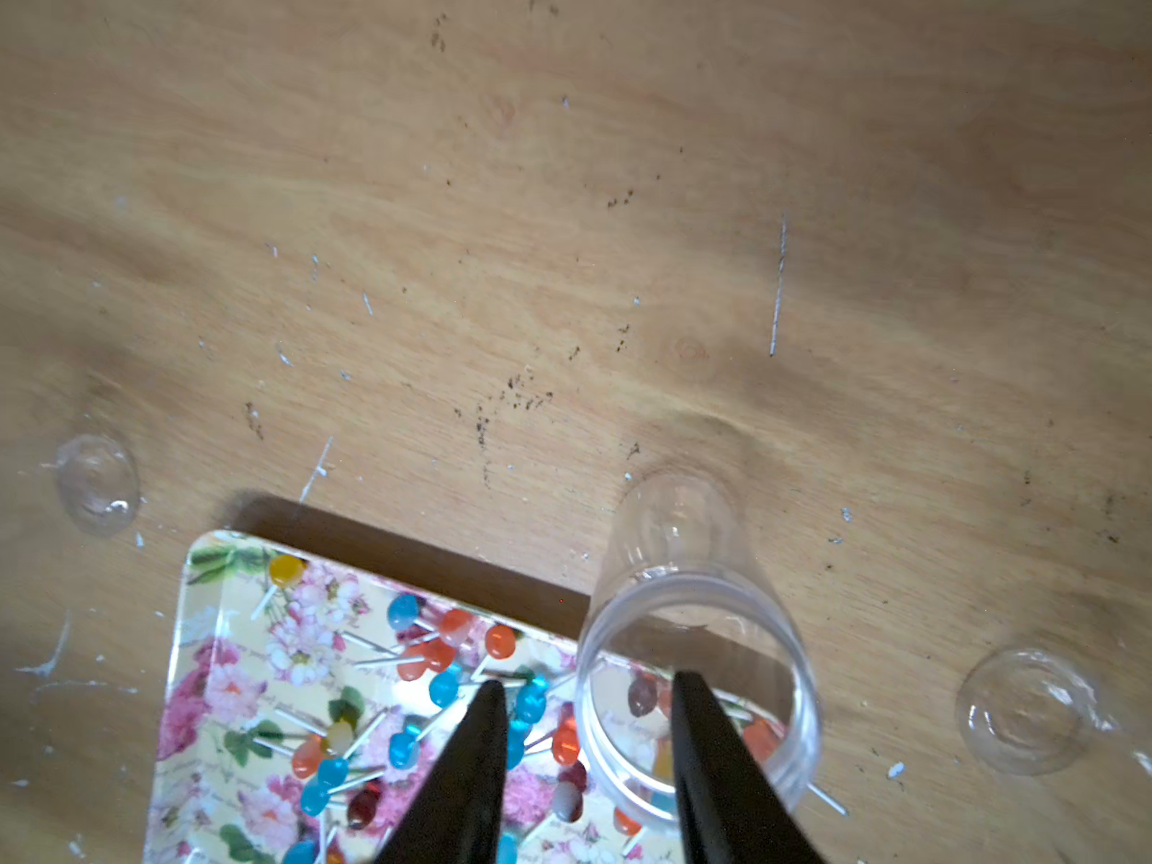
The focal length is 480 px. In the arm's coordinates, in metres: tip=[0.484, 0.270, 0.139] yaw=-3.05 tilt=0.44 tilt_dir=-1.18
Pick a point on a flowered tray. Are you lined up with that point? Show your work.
Flowered tray: at (246, 667)
Going straight down, the gripper lands at: (619, 534)
Error right in the picture: about -0.192 m
Error up in the picture: about -0.074 m
Picture right, in the arm's axes = (cos(yaw), sin(yaw)) = (cos(-3.05), sin(-3.05)) = (-0.996, -0.091)
Picture up, in the arm's axes = (-sin(yaw), cos(yaw)) = (0.091, -0.996)
Move = error right * picture right + error up * picture up = -0.192 * (-0.996, -0.091) + (-0.074) * (0.091, -0.996) = (0.184, 0.091) m
New position = tip + move = (0.484, 0.270) + (0.184, 0.091) = (0.668, 0.361) m
Distance to move = sqrt(0.184^2 + 0.091^2) = 0.205 m
Lined up (within 0.02 m)? 0.205 >= 0.02, so no
